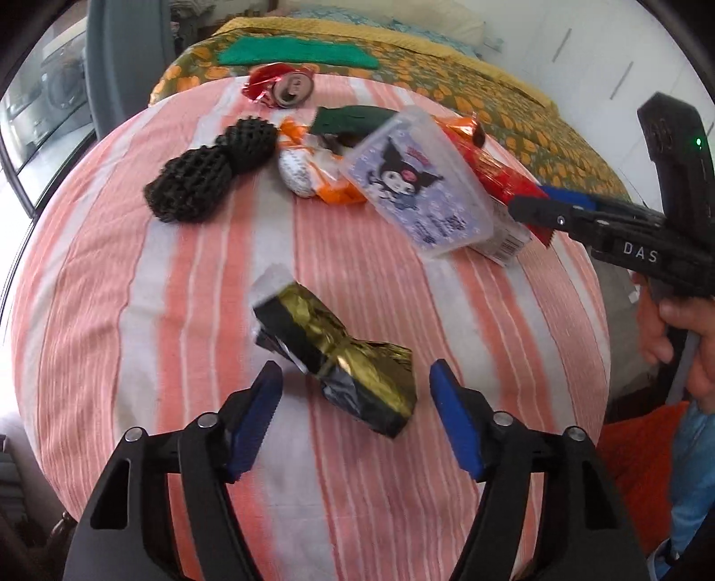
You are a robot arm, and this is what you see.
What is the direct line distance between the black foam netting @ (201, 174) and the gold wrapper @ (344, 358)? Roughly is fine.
0.14 meters
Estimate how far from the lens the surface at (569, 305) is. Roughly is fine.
0.21 meters
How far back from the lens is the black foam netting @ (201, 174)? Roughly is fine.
0.14 meters
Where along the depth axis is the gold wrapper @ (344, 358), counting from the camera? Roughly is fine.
0.10 meters
